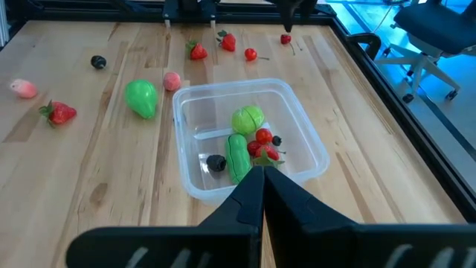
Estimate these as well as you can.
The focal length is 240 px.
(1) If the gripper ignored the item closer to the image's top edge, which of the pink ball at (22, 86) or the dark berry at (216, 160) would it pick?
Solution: the dark berry
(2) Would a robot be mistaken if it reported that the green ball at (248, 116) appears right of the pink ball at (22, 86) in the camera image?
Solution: no
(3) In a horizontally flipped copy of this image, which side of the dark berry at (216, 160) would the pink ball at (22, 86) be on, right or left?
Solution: right
